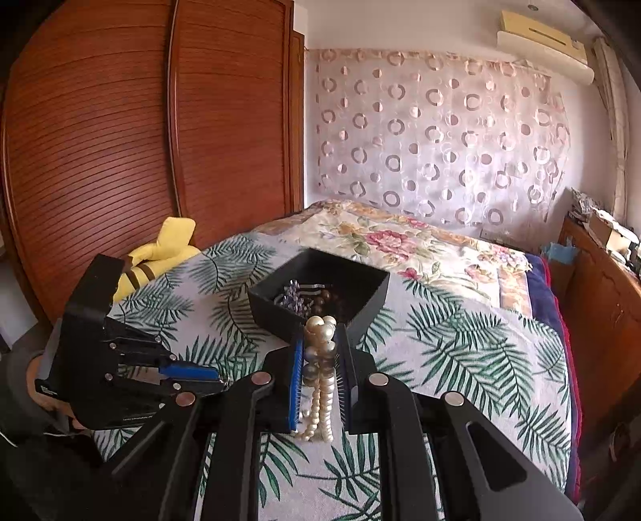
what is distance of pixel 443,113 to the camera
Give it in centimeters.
148

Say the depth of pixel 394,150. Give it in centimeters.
184

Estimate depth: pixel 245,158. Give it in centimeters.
109

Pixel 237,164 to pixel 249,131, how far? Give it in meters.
0.18

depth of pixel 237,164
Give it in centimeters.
106

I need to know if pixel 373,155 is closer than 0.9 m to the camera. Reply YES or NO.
NO

